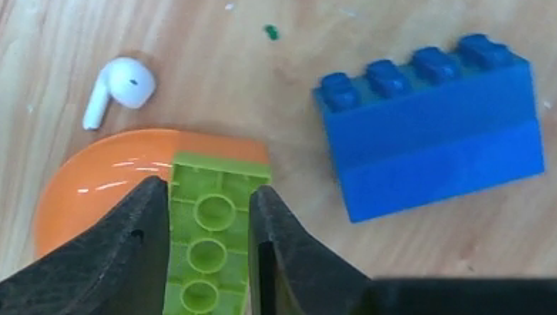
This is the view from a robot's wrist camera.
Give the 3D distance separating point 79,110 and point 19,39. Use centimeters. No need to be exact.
That's roughly 3 centimeters.
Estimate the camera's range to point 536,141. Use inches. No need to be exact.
Roughly 8 inches.
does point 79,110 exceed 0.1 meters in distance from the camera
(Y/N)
Y
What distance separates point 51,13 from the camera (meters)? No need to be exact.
Depth: 0.20 meters.
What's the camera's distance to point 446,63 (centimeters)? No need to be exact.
Maybe 19 centimeters.
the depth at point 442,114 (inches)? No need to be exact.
About 8 inches from the camera.
